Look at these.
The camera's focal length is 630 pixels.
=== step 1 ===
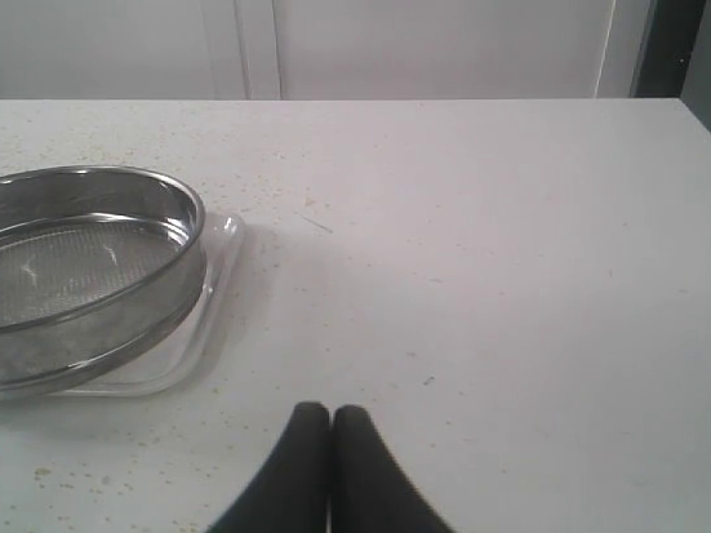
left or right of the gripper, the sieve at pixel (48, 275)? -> Left
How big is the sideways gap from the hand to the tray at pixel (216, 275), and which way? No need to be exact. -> Left 7 centimeters
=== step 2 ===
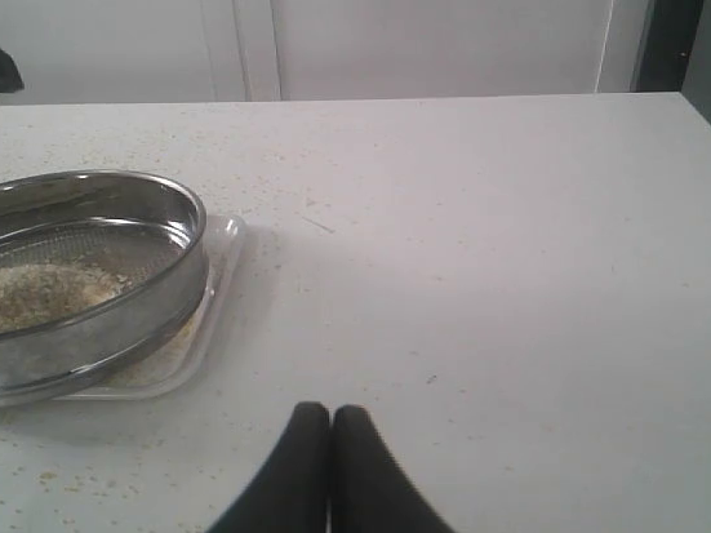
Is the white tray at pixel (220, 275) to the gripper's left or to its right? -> Left
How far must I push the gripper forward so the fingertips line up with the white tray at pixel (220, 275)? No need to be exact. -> 31 centimeters
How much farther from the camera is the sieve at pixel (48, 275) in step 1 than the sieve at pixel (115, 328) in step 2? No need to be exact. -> 11 centimeters
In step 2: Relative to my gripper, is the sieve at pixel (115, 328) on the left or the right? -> Left
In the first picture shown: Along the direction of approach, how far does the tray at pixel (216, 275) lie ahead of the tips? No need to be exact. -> 31 centimeters
